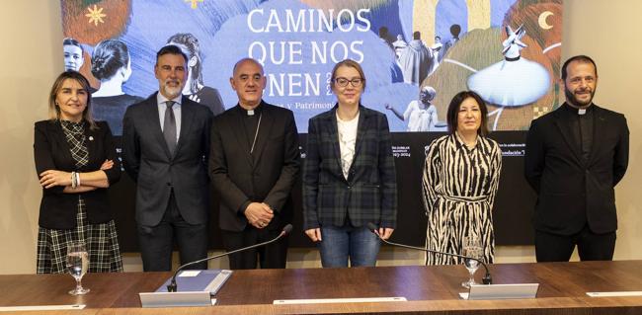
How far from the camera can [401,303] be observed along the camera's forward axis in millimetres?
1722

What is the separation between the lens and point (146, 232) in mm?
3182

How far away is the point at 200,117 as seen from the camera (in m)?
3.23

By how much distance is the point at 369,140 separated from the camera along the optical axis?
9.70 ft

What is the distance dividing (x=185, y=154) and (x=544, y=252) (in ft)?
7.47

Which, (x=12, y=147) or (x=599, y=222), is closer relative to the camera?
(x=599, y=222)

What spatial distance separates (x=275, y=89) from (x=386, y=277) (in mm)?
2122

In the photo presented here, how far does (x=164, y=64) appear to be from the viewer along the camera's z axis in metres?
3.24

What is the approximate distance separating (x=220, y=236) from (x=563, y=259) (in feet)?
7.67

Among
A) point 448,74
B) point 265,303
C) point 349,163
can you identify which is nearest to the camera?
point 265,303

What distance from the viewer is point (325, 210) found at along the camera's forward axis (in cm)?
296

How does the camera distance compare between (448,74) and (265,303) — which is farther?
(448,74)

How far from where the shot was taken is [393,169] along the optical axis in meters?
3.02

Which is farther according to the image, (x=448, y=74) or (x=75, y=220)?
(x=448, y=74)

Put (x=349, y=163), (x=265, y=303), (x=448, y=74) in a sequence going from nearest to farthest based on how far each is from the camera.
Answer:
(x=265, y=303) < (x=349, y=163) < (x=448, y=74)

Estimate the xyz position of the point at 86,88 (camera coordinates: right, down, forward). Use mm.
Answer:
(-1431, -422, 3170)

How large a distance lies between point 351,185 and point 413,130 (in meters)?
1.08

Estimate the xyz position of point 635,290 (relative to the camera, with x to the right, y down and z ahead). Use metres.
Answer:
(1.12, 0.48, 1.85)

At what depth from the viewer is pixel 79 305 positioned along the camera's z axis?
1.78m

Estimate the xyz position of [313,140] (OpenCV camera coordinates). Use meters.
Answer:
(-0.04, -0.10, 3.01)

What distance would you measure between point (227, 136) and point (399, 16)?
5.23ft

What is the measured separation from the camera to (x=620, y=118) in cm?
317

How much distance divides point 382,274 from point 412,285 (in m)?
0.20
